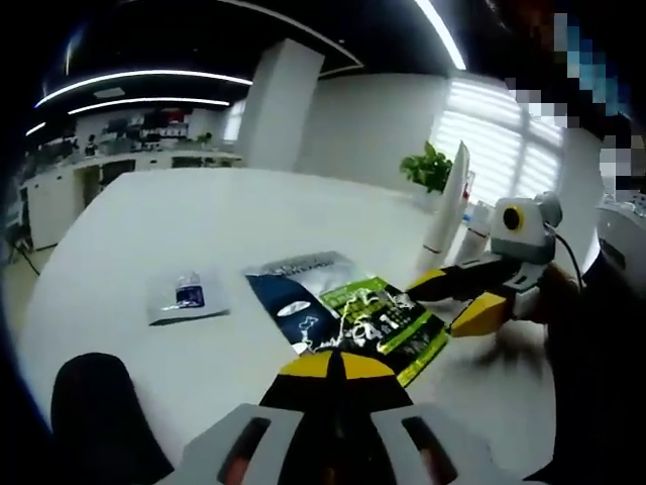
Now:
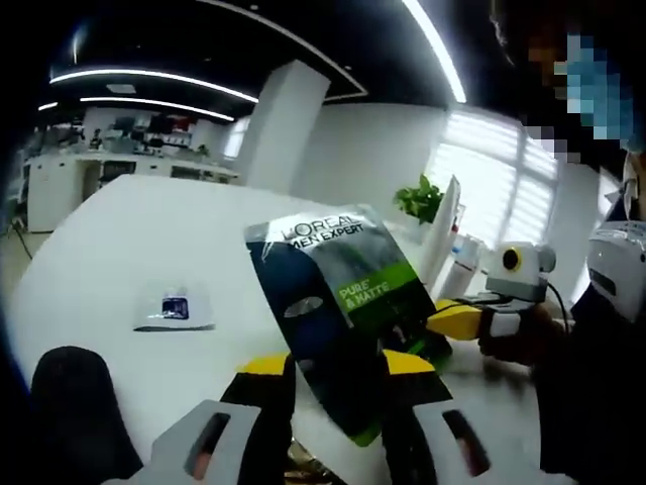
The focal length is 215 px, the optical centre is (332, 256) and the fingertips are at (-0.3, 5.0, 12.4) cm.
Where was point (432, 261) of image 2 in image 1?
[444, 229]
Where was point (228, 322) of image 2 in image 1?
[245, 305]
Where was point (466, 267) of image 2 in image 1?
[480, 234]
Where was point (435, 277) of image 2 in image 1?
[449, 245]
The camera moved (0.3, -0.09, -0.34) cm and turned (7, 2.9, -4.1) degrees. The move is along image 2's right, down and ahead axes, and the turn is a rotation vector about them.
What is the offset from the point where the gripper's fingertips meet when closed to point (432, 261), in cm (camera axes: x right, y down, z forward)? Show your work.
In image 1: (444, 229)
Lens distortion: small
Without the rotation = (444, 229) rotated by (-7, -2.9, 4.1) degrees = (431, 263)
Disparity in y = 263 - 261 = 2 px, too small to triangulate
Depth by eye ~ 28.0 cm
Right of the camera ~ 14.1 cm
Down from the camera ~ 0.7 cm
From the fingertips = (right, down, depth) - fingertips = (14.1, 0.7, 28.0) - (-0.3, 5.0, 12.4) = (14.4, -4.3, 15.6) cm
If I closed now, would that point be between the fingertips? no
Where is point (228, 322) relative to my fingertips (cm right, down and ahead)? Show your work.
In image 1: (245, 305)
Lens distortion: too large to triangulate
Depth by eye ~ 14.6 cm
Right of the camera ~ -8.0 cm
Down from the camera ~ 5.1 cm
From the fingertips = (right, down, depth) - fingertips = (-8.0, 5.1, 14.6) - (-0.3, 5.0, 12.4) = (-7.7, 0.1, 2.2) cm
If I closed now, would that point be between the fingertips? no
